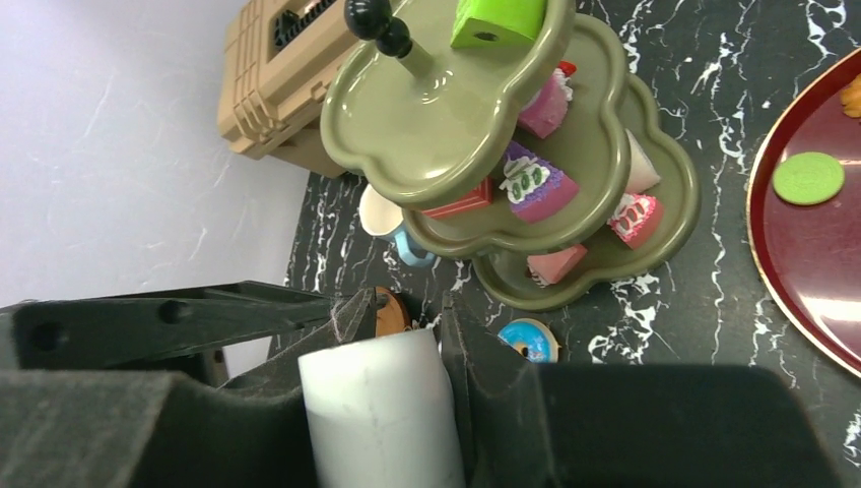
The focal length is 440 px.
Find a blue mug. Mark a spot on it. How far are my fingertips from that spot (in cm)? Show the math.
Where the fingertips would meet: at (408, 300), depth ≈ 14.9 cm
Blue mug: at (381, 214), depth ≈ 51.6 cm
Ahead = object depth − fingertip depth = 51.6 − 14.9 = 36.7 cm
Right of the fingertips ≈ -5.1 cm
Down from the fingertips ≈ -5.8 cm
Distance = √(ahead² + right² + down²) = √(36.7² + (-5.1)² + (-5.8)²) = 37.5 cm
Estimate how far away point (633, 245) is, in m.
0.421
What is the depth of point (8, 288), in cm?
55.7
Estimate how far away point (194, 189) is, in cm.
72.4
